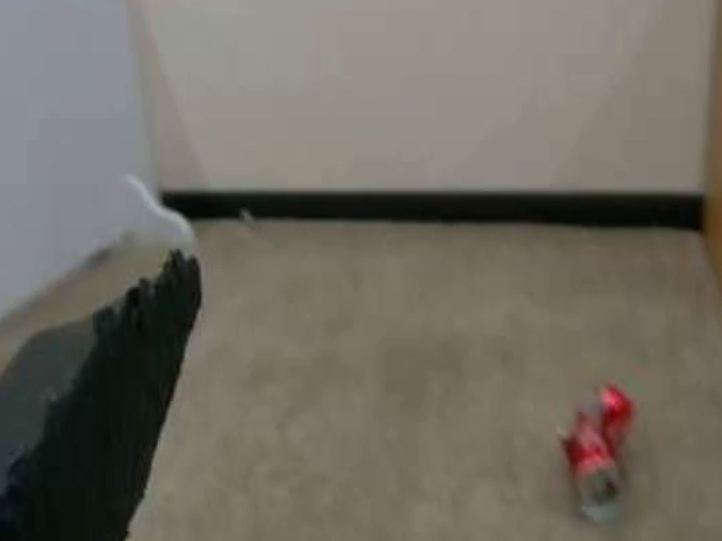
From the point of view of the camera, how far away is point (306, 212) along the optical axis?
141.0 cm

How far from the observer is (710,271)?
101.9 centimetres

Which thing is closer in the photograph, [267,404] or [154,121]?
[267,404]

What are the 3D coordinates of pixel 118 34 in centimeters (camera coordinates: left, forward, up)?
(47.9, 137.3, 35.4)

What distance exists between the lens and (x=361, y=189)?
136.1 cm

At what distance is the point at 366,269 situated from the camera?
116.6cm

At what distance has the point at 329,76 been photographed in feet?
4.31

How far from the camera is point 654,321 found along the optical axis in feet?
3.00

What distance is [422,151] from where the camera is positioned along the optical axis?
1296 mm

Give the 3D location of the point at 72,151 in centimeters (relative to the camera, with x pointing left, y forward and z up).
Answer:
(52.2, 125.9, 16.3)

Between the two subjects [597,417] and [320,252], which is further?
[320,252]

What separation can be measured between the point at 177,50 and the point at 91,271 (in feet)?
1.25

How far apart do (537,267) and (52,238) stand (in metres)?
0.85

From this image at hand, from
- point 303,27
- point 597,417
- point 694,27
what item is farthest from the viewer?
point 303,27

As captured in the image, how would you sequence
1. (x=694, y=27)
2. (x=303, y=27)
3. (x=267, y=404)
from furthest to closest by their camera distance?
(x=303, y=27) → (x=694, y=27) → (x=267, y=404)

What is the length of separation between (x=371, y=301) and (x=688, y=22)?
639 mm

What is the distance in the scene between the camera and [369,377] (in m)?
0.89

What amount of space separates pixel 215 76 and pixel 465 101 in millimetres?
521

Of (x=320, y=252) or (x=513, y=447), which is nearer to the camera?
(x=513, y=447)

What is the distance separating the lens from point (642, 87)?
44.35 inches

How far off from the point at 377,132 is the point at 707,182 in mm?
611

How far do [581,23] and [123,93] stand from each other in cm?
89.8

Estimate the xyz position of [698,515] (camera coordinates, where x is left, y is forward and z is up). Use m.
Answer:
(-0.327, 0.609, -0.178)
